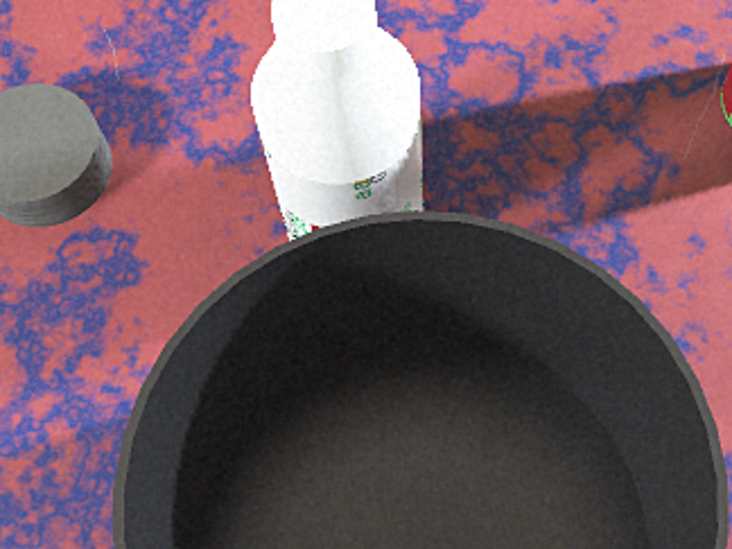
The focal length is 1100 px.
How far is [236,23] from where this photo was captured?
488 mm

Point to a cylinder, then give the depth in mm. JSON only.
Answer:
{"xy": [37, 154], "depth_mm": 441}

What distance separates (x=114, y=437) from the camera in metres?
0.412

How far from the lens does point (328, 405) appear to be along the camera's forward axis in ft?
1.338

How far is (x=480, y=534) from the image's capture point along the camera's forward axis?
38.4 centimetres

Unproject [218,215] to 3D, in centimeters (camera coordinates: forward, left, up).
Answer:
(44.9, 5.9, 2.3)

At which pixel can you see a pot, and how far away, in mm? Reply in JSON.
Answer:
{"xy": [419, 520], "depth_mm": 387}

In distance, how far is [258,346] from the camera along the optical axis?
371 mm

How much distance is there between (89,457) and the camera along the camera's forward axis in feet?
1.343

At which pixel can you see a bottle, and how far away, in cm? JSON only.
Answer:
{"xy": [337, 105], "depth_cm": 33.7}

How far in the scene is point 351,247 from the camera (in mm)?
346

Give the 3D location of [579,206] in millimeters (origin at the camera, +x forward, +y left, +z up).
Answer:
(441, -86, 27)

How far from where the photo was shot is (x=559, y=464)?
393 mm
